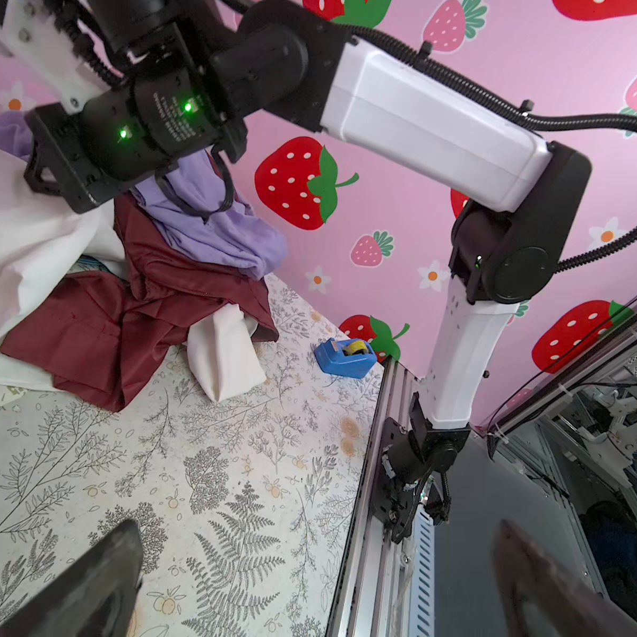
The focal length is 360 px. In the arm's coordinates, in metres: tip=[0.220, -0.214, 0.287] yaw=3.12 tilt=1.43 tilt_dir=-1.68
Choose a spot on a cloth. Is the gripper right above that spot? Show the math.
Cloth: at (102, 330)
Going straight down, the gripper lands: below the image
Offset right in the image ≈ -0.135 m
Offset up in the image ≈ 0.275 m
Image right, in the arm's axes = (cos(yaw), sin(yaw)) = (cos(3.12), sin(3.12)) = (-1.000, 0.022)
Image up, in the arm's axes = (-sin(yaw), cos(yaw)) = (-0.022, -1.000)
Move = offset right × image right + offset up × image up = -0.135 × (-1.000, 0.022) + 0.275 × (-0.022, -1.000) = (0.129, -0.278) m
New position = tip + move = (0.220, -0.214) + (0.129, -0.278) = (0.349, -0.492) m
Distance to move = √(0.129² + (-0.278)²) = 0.306 m
Lined up (within 0.02 m)? 0.306 ≥ 0.02, so no
